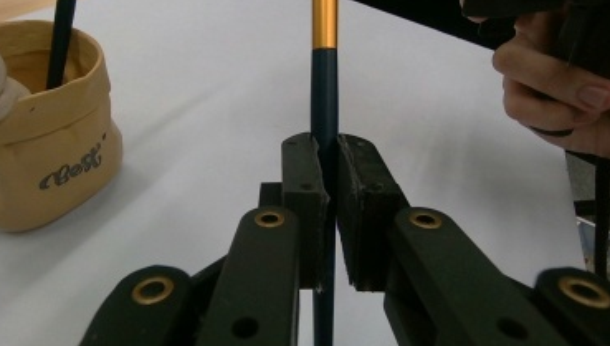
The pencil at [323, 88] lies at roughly 9.3cm from the camera.
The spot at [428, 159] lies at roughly 29.4cm from the camera.
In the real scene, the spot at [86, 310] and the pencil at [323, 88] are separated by 15.3cm, point to point.
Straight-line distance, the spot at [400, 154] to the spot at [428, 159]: 2.4cm.
